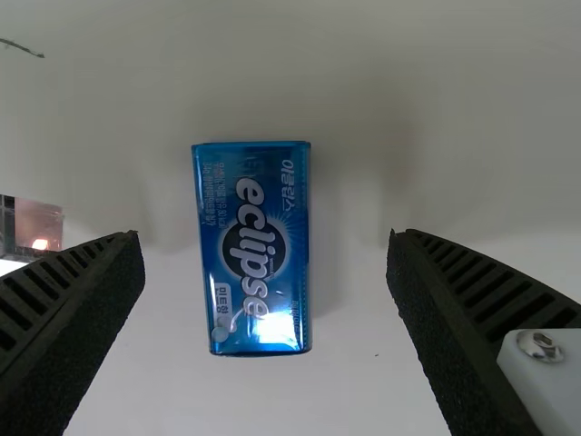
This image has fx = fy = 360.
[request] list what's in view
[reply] A blue eclipse container, two black gripper fingers, a light grey part with a screw, part of a shiny item at the left edge, and a pale surface with a dark mark.
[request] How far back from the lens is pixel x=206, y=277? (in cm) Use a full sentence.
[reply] The distance between the camera and pixel x=206, y=277 comes out to 12.3 centimeters.
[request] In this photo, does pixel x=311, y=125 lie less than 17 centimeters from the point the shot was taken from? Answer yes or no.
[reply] yes
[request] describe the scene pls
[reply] A small shiny blue eclipse container lies on a pale, whitish surface between two black gripper fingers. Part of a reflective item shows at the left edge, and a light grey part with a screw is at the lower right. There's a short dark mark on the surface near the top left.
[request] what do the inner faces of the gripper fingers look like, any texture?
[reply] They're black with a row of ridges or slots along them.
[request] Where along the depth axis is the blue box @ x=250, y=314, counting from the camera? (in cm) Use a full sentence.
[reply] Seen from the camera, the blue box @ x=250, y=314 lies at a depth of 12.5 centimeters.
